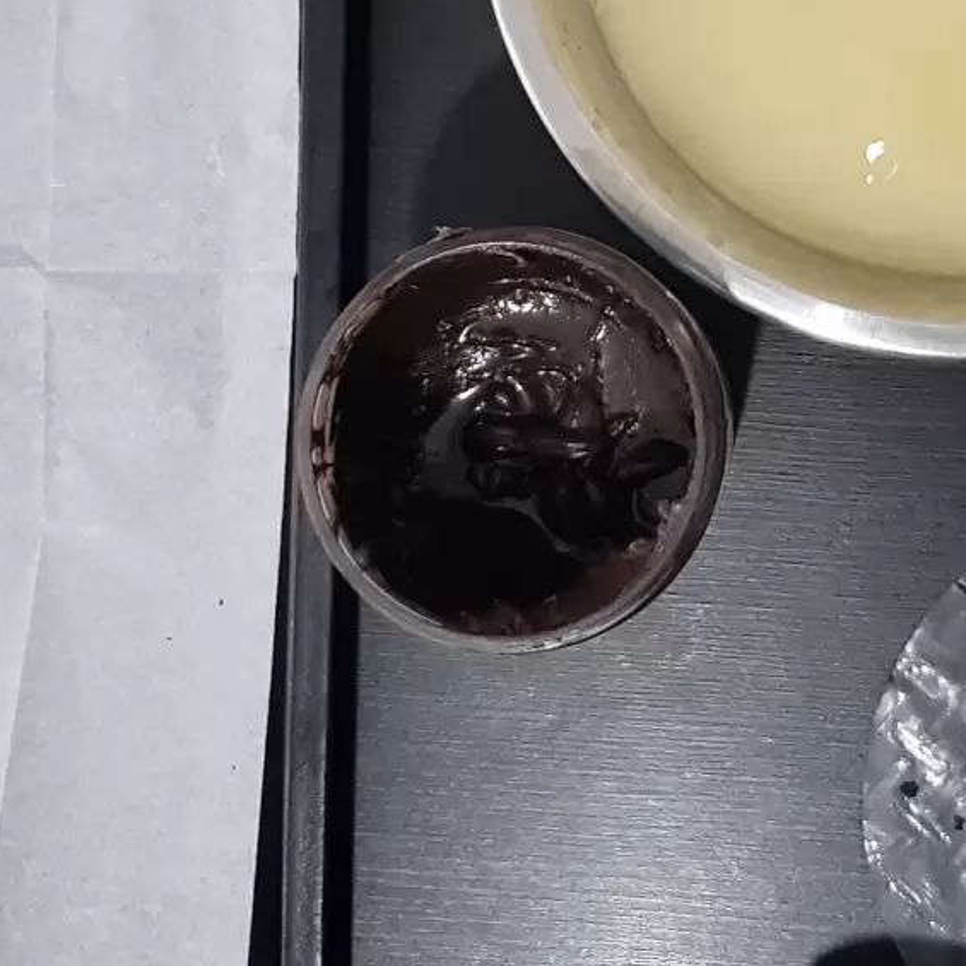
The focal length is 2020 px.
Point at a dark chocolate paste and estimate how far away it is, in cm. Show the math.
Pixel: (510, 440)
Opposite edges: (483, 631), (536, 253)
Apparent size = √((536 − 483)² + (631 − 253)²) = 382 px
Physical size ≈ 8.7 cm
Depth = focal length × physical size ÷ apparent size = 2020 × 8.7 ÷ 382 = 46.0 cm
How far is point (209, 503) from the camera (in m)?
0.485
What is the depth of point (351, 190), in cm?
48.4
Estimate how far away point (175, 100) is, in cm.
49.3
